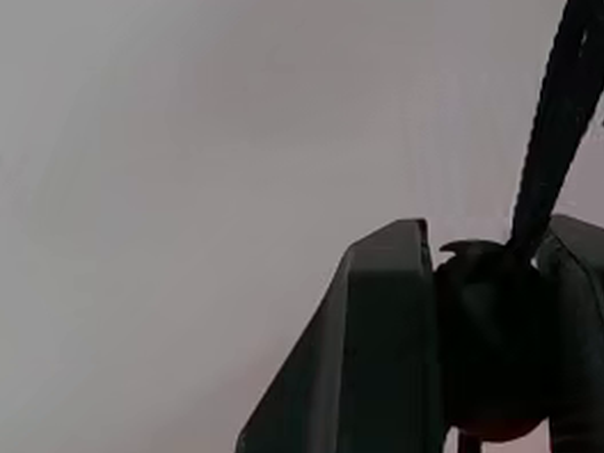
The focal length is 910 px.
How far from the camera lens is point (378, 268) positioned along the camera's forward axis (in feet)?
0.273

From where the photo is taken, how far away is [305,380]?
76 millimetres

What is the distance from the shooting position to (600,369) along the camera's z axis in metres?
0.070

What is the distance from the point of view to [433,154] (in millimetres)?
164

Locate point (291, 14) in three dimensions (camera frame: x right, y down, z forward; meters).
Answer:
(-0.002, -0.045, 0.192)

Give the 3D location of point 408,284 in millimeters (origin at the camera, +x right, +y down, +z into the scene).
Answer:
(10, 5, 80)

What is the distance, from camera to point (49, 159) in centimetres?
18.5

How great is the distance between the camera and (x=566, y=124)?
3.42 inches

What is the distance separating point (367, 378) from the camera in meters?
0.070

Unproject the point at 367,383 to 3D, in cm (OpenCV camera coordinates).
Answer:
(0.5, 1.2, 7.0)

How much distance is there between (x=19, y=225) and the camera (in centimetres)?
17.8

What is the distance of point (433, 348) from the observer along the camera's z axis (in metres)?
0.073
